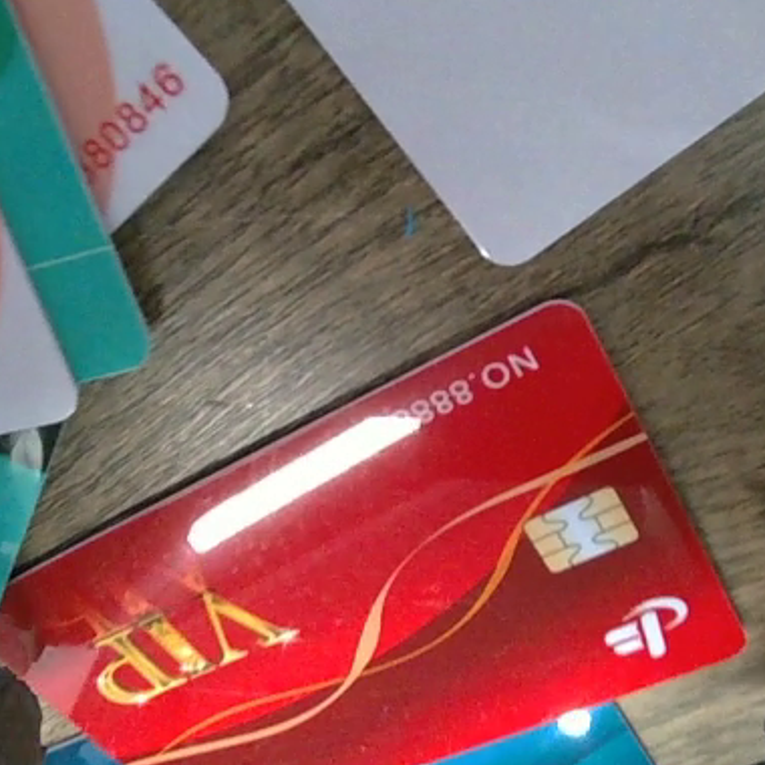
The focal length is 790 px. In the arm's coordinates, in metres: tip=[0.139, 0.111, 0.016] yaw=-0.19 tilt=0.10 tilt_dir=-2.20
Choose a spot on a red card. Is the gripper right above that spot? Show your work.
Red card: at (462, 562)
Spot straight below the gripper: (408, 671)
Offset right in the picture: about 0.007 m
Offset up in the picture: about 0.019 m
Picture right, in the arm's axes = (cos(yaw), sin(yaw)) = (cos(-0.19), sin(-0.19)) = (0.982, -0.189)
Picture up, in the arm's axes = (-sin(yaw), cos(yaw)) = (0.189, 0.982)
Move = offset right * picture right + offset up * picture up = 0.007 * (0.982, -0.189) + 0.019 * (0.189, 0.982) = (0.010, 0.017) m
Target = tip + move = (0.139, 0.111) + (0.010, 0.017) = (0.149, 0.128) m
Length of the move = sqrt(0.010^2 + 0.017^2) = 0.01972 m
Lined up (within 0.02 m)? 0.01972 < 0.02, so yes
